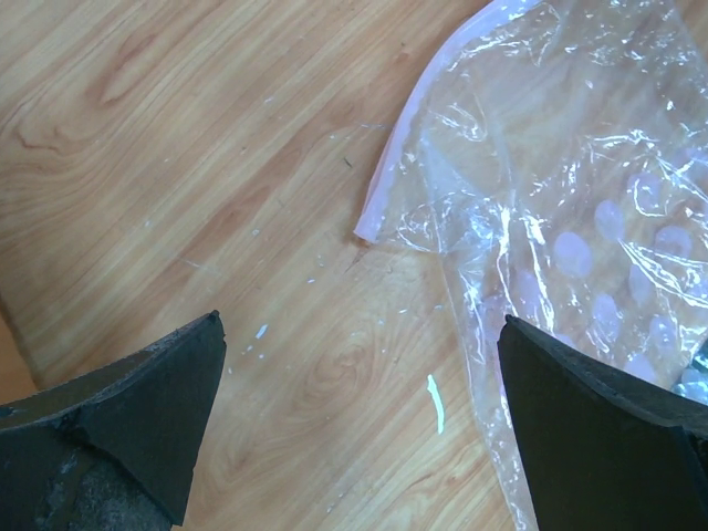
Tell me the distance between the camera and the surface at x=253, y=79. Answer in centimetres. Round it. Just the number. -> 27
Tell me the distance between the camera and the surface at x=93, y=383. Answer in centimetres. Round it. Just the number. -> 9
Tell me the distance between the camera and the surface at x=38, y=355. Answer in centimetres. Round it. Just the number. -> 25
